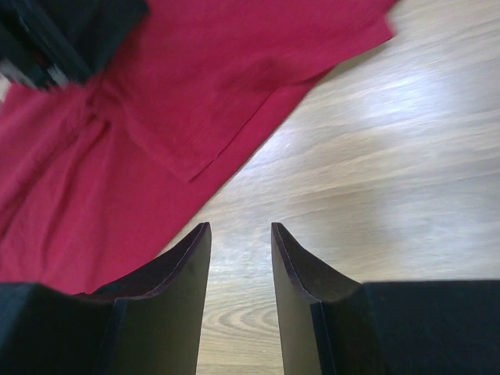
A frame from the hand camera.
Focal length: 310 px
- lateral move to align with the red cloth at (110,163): Left by 117 millimetres.
